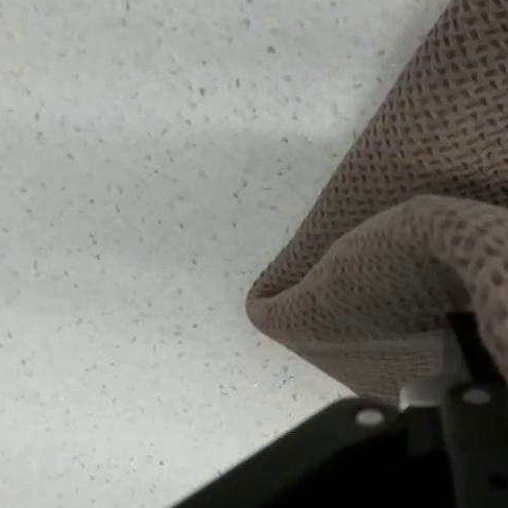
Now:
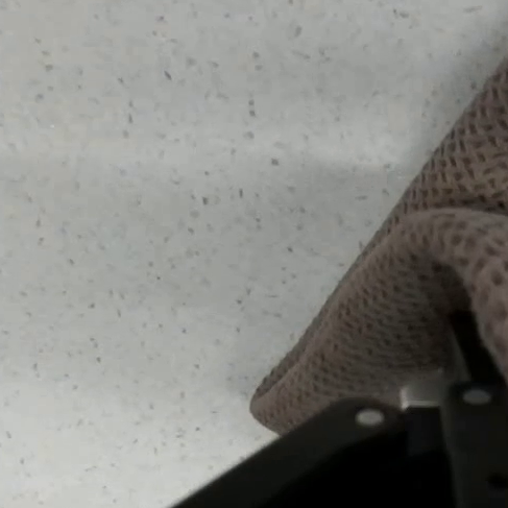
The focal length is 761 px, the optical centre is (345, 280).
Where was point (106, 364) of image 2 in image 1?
[105, 262]
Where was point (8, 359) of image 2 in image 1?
[8, 258]
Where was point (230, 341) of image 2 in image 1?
[225, 236]
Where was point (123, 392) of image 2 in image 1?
[121, 290]
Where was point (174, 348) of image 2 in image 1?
[171, 245]
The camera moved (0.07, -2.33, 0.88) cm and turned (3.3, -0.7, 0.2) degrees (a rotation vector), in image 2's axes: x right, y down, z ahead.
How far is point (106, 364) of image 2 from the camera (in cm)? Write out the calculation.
Same point in image 1: (105, 262)
Lens distortion: small
Without the rotation = (105, 262) rotated by (-3.3, 0.7, -0.2) degrees = (115, 307)
Parallax in y = 307 - 364 = -57 px
Pixels from centre = 307 - 280 = 27 px
Depth = (focal length * move down - pixels from centre * move ahead) / parallax = (761 * (-2.33) - 27 * 0.88) / (-57) = (-1773.13 - 23.76) / (-57) = -1796.89 / (-57) = 31.5 cm
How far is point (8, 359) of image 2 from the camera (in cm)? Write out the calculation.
Same point in image 1: (8, 258)
Lens distortion: small
Without the rotation = (8, 258) rotated by (-3.3, 0.7, -0.2) degrees = (19, 303)
Parallax in y = 303 - 359 = -56 px
Pixels from centre = 303 - 280 = 23 px
Depth = (focal length * move down - pixels from centre * move ahead) / parallax = (761 * (-2.33) - 23 * 0.88) / (-56) = (-1773.13 - 20.24) / (-56) = -1793.37 / (-56) = 32.0 cm
